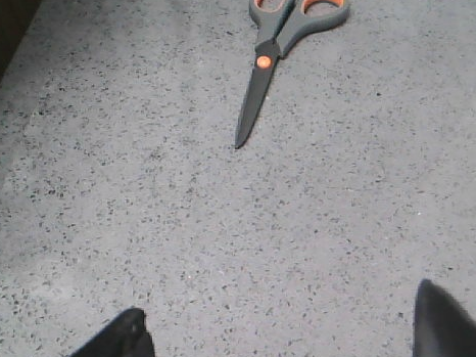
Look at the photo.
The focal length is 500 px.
What move do the gripper fingers need, in their own frame, to reach the scissors at (283,25), in m? Use a full sentence. The three-part move needed to put the fingertips on the scissors at (283,25) is 0.000m to the left, 0.062m up and 0.327m forward.
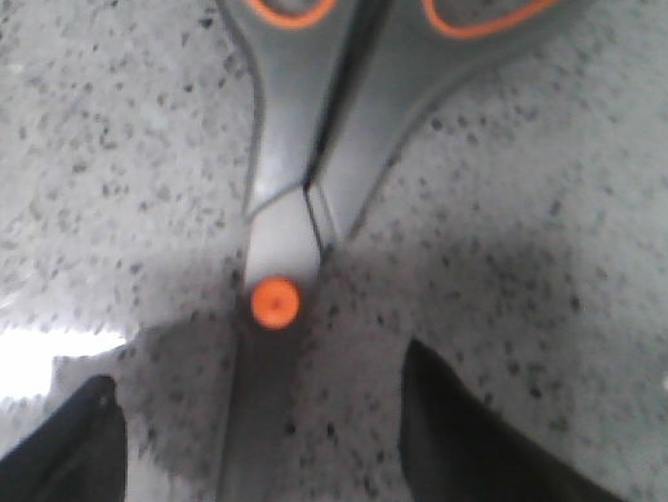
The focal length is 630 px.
What move do the gripper fingers need, in their own frame, to reach the scissors at (348,71), in m? Use a full sentence. The three-part move needed to put the fingertips on the scissors at (348,71) is 0.016m to the right, 0.058m up and 0.035m forward.
